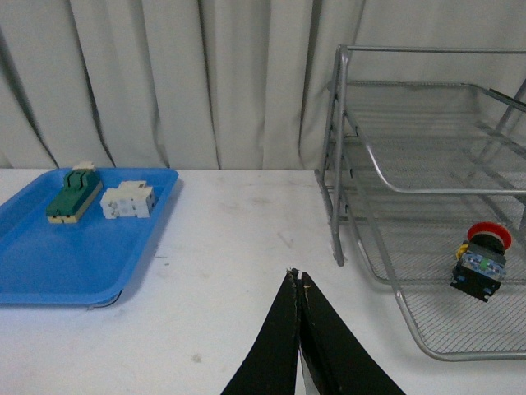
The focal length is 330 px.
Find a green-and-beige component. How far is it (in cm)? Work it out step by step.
Position in the image: (74, 193)
Endpoints: (54, 223), (93, 168)
Size in pixels = √((93 − 54)² + (223 − 168)²) = 67 px
Real size ≈ 12.6 cm
Depth = focal length × real size / size in pixels = 330 × 12.6 / 67 = 62.1 cm
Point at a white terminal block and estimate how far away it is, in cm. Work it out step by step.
Position in the image: (128, 201)
Endpoints: (101, 200), (154, 198)
Size in pixels = √((154 − 101)² + (200 − 198)²) = 53 px
Real size ≈ 8.5 cm
Depth = focal length × real size / size in pixels = 330 × 8.5 / 53 = 52.9 cm
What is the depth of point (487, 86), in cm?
57.6
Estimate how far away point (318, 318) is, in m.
0.077
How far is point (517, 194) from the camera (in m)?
0.322
